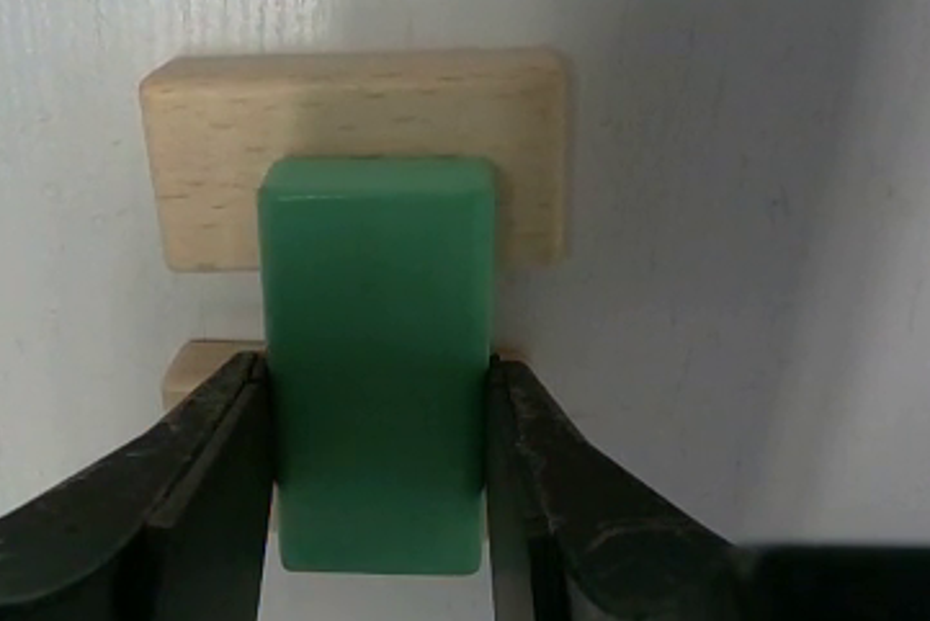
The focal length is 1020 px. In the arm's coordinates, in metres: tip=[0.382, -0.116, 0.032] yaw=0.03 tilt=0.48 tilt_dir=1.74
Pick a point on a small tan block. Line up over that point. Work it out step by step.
Small tan block: at (222, 117)
Spot straight below the gripper: (382, 383)
Offset right in the picture ~ -0.023 m
Offset up in the picture ~ 0.039 m
Picture right, in the arm's axes = (cos(yaw), sin(yaw)) = (cos(0.03), sin(0.03)) = (1.000, 0.030)
Picture up, in the arm's axes = (-sin(yaw), cos(yaw)) = (-0.030, 1.000)
Move = offset right * picture right + offset up * picture up = -0.023 * (1.000, 0.030) + 0.039 * (-0.030, 1.000) = (-0.024, 0.038) m
Target = tip + move = (0.382, -0.116) + (-0.024, 0.038) = (0.358, -0.078) m
Distance to move = sqrt((-0.024)**2 + 0.038**2) = 0.045 m
Lined up already (within 0.02 m)? 0.045 >= 0.02, so no
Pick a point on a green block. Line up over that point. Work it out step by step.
Green block: at (377, 246)
Spot straight below the gripper: (382, 383)
Offset right in the picture ~ 0.000 m
Offset up in the picture ~ 0.025 m
Picture right, in the arm's axes = (cos(yaw), sin(yaw)) = (cos(0.03), sin(0.03)) = (1.000, 0.030)
Picture up, in the arm's axes = (-sin(yaw), cos(yaw)) = (-0.030, 1.000)
Move = offset right * picture right + offset up * picture up = 0.000 * (1.000, 0.030) + 0.025 * (-0.030, 1.000) = (-0.001, 0.025) m
Target = tip + move = (0.382, -0.116) + (-0.001, 0.025) = (0.381, -0.091) m
Distance to move = sqrt((-0.001)**2 + 0.025**2) = 0.025 m
Lined up already (within 0.02 m)? 0.025 >= 0.02, so no
